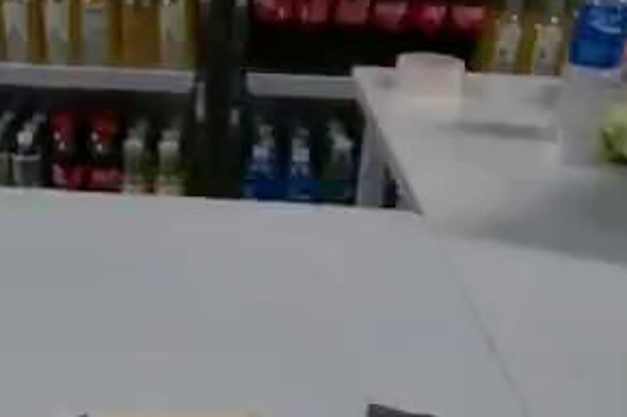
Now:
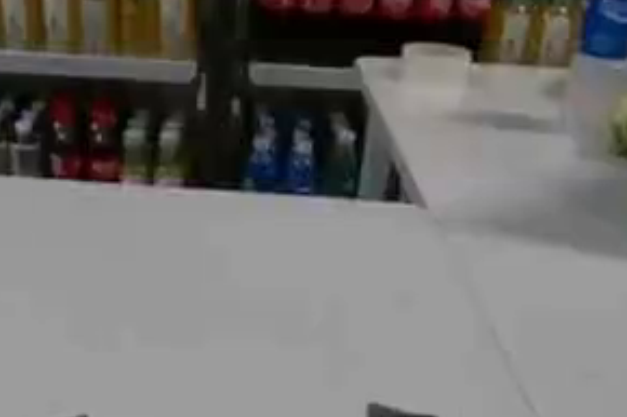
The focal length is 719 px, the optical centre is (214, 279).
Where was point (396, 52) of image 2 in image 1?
[391, 62]
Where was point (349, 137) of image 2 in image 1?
[346, 145]
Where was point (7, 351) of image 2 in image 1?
[20, 356]
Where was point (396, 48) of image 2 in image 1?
[391, 58]
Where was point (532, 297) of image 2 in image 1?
[524, 300]
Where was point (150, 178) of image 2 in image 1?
[150, 187]
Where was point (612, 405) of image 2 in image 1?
[601, 403]
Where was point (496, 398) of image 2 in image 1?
[489, 398]
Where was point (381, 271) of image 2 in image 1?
[378, 277]
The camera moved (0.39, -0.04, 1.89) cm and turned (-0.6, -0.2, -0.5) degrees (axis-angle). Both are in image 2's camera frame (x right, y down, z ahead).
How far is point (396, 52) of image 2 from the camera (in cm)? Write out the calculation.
Match in image 1: (391, 62)
Lens distortion: small
Without the rotation = (391, 62) rotated by (0.6, 0.2, 0.5) degrees = (396, 55)
Parallax in y = 55 - 52 = 3 px, too small to triangulate
Depth ≈ 133.8 cm
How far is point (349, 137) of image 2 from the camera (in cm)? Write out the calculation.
Match in image 1: (346, 145)
Lens distortion: small
Without the rotation = (346, 145) rotated by (0.6, 0.2, 0.5) degrees = (350, 138)
Parallax in x = 350 - 349 = 1 px, too small to triangulate
Depth ≈ 139.2 cm
